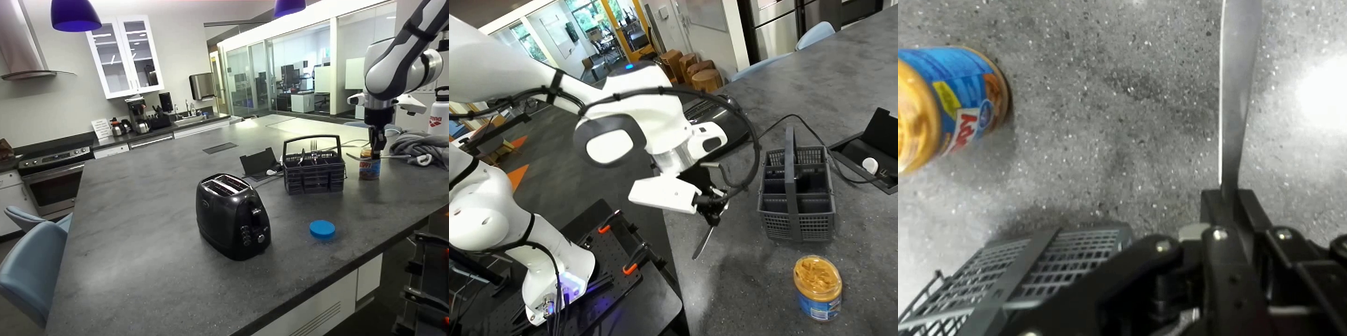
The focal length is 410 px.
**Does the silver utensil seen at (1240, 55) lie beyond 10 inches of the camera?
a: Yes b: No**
b

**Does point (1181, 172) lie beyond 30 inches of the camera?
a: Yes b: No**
b

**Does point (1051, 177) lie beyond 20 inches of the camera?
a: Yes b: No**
b

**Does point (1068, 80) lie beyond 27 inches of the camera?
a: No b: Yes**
a

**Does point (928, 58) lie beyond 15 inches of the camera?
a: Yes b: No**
b

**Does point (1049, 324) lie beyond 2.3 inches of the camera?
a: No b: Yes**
b

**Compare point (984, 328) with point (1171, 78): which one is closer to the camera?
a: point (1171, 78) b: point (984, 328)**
b

